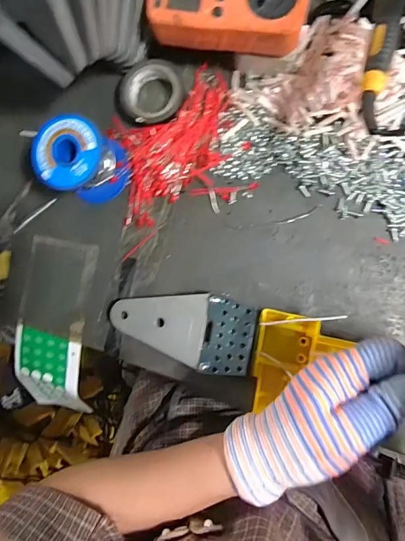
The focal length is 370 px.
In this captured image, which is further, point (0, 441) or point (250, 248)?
point (0, 441)

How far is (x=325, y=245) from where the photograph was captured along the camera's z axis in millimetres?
344

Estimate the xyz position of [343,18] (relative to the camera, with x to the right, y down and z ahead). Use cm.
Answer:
(12.7, -22.7, 33.0)

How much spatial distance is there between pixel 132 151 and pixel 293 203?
164 mm

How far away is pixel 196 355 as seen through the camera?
326 mm

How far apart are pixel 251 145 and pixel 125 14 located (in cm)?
15.2

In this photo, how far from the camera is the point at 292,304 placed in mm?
343

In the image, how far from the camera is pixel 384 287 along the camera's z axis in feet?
1.10

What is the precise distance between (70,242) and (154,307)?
4.37 inches

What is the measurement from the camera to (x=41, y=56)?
0.865 feet

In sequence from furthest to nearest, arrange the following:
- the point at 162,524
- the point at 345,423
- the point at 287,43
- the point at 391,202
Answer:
the point at 391,202 → the point at 287,43 → the point at 162,524 → the point at 345,423

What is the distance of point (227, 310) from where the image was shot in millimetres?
321

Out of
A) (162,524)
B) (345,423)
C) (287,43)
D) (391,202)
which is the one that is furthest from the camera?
(391,202)

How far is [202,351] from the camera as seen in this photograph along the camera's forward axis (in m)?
0.33

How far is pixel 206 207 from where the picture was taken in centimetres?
35.0

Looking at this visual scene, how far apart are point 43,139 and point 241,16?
19.0 cm

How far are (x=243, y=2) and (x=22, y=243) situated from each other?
293 mm

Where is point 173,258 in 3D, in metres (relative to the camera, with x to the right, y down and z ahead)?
(-0.028, -0.011, 0.355)

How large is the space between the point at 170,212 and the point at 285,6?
0.632 ft

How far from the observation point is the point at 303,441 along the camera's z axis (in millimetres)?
209

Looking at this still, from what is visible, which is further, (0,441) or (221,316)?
(0,441)

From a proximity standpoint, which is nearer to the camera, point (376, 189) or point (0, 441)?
point (376, 189)

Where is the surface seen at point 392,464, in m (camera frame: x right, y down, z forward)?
(0.154, 0.157, 0.298)
